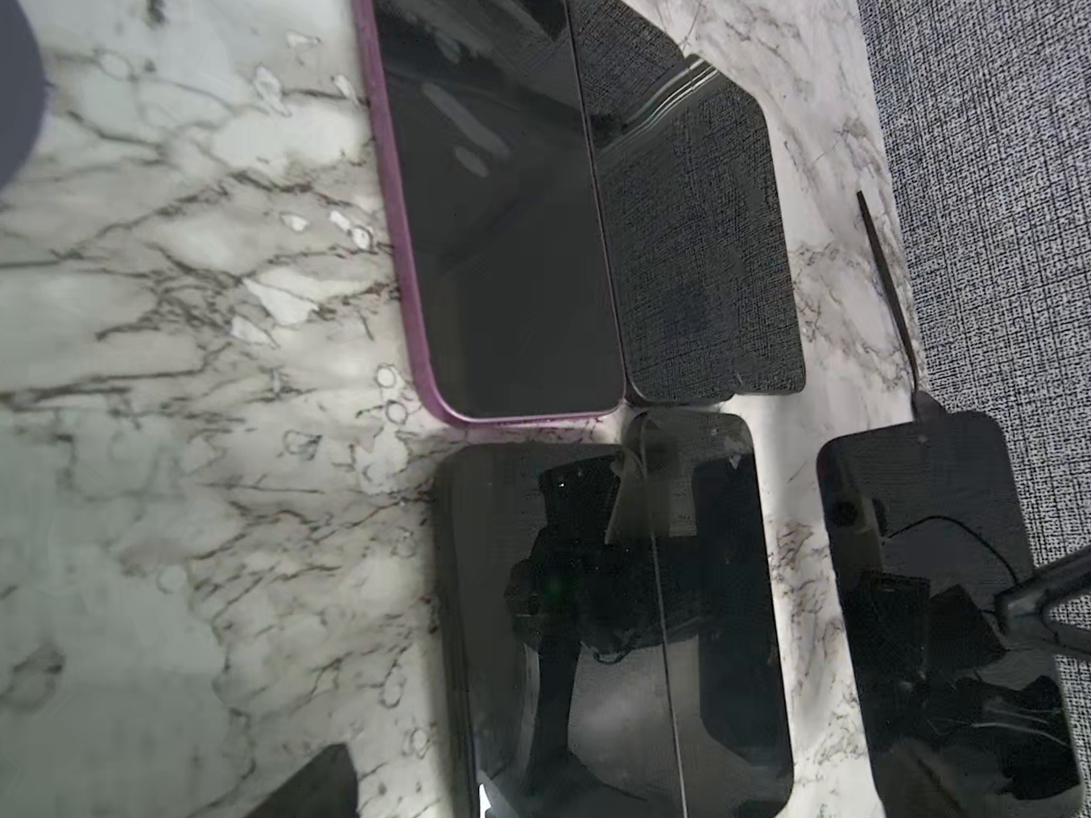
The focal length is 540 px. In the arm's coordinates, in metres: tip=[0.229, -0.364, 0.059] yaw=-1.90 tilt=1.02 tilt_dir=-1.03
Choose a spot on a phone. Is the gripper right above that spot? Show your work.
Phone: at (464, 36)
Going straight down, the gripper lands at: (475, 739)
Offset right in the image ≈ -0.017 m
Offset up in the image ≈ 0.172 m
Image right, in the arm's axes = (cos(yaw), sin(yaw)) = (cos(-1.90), sin(-1.90)) = (-0.323, -0.946)
Image up, in the arm's axes = (-sin(yaw), cos(yaw)) = (0.946, -0.323)
Move = offset right × image right + offset up × image up = -0.017 × (-0.323, -0.946) + 0.172 × (0.946, -0.323) = (0.168, -0.039) m
Target = tip + move = (0.229, -0.364) + (0.168, -0.039) = (0.397, -0.403) m
Length of the move = √(0.168² + (-0.039)²) = 0.172 m
Lined up (within 0.02 m)? 0.172 ≥ 0.02, so no
